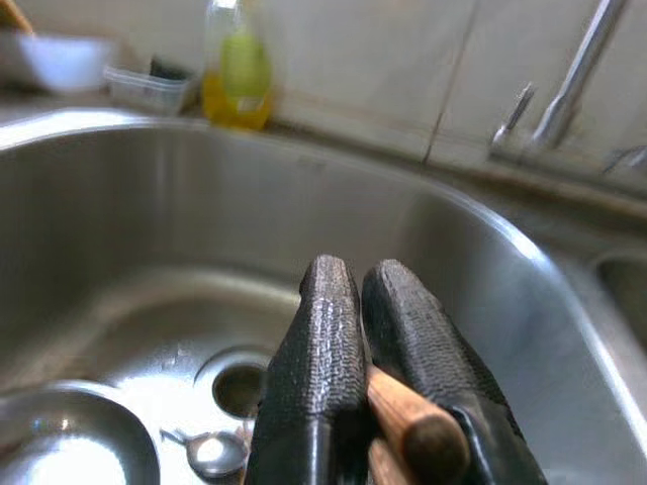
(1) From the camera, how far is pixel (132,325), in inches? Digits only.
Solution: 17.0
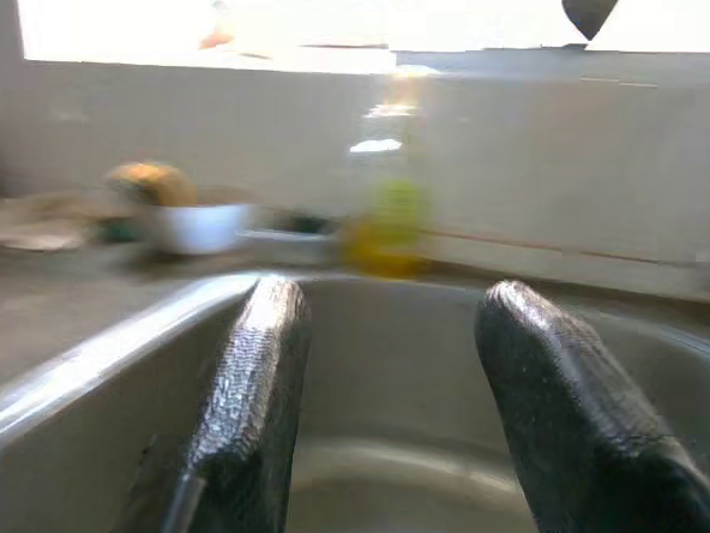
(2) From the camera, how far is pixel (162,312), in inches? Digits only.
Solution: 14.9
